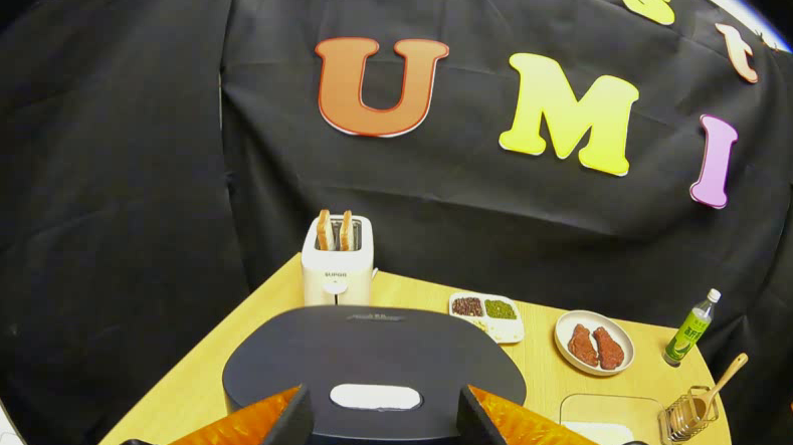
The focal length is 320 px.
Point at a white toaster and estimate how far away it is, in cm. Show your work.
Position in the image: (338, 260)
Edge pixels: (301, 261), (373, 259)
Apparent size = √((373 - 301)² + (261 - 259)²) = 72 px
Real size ≈ 11.1 cm
Distance = focal length × real size / apparent size = 320 × 11.1 / 72 = 49.3 cm
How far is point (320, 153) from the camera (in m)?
0.718
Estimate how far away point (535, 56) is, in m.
0.531
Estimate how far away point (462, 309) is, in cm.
62.6
